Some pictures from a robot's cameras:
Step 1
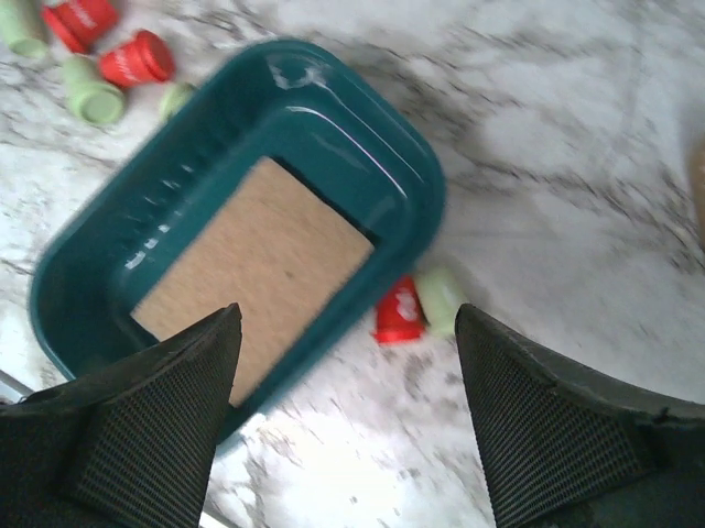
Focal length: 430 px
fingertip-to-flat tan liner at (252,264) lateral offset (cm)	left 7
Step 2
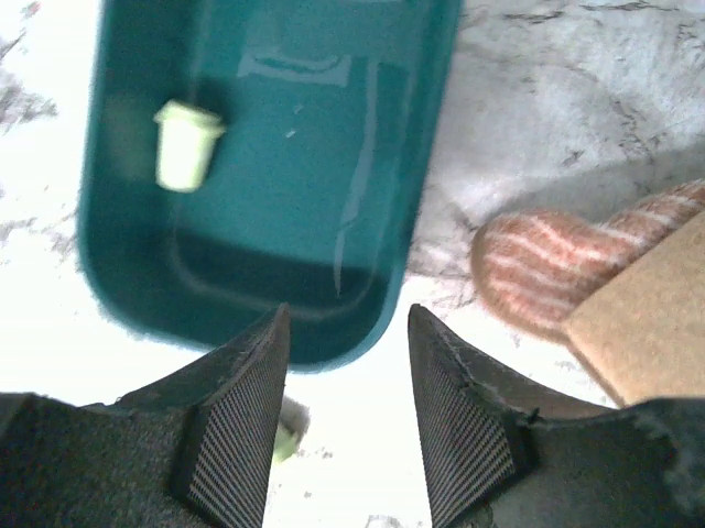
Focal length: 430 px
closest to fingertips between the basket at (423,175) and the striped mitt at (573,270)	basket
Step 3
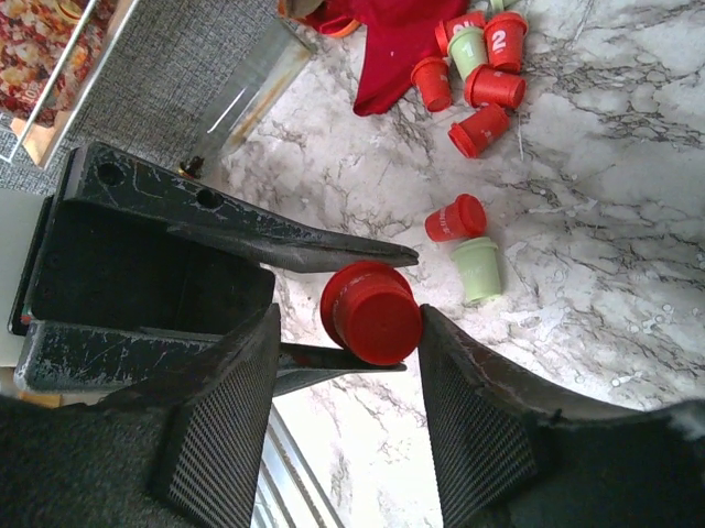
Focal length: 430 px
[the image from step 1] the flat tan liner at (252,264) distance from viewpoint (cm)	30
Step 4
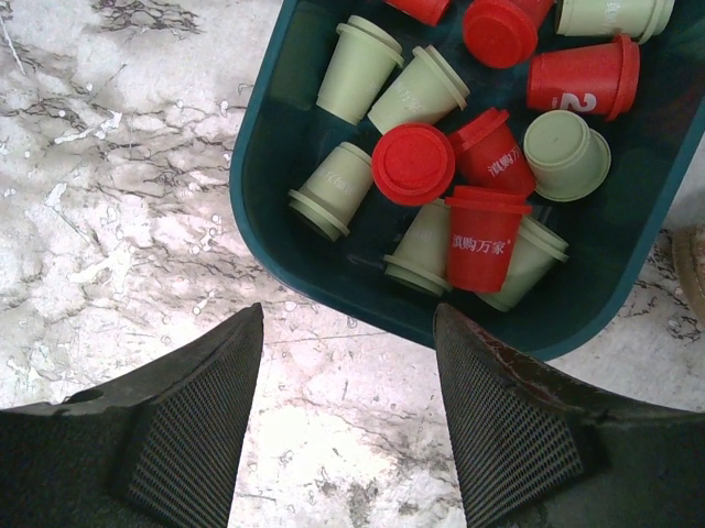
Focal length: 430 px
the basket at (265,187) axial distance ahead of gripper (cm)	7
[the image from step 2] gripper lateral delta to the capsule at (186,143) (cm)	left 9
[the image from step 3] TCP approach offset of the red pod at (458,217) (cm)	16
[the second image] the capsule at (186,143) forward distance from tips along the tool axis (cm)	12
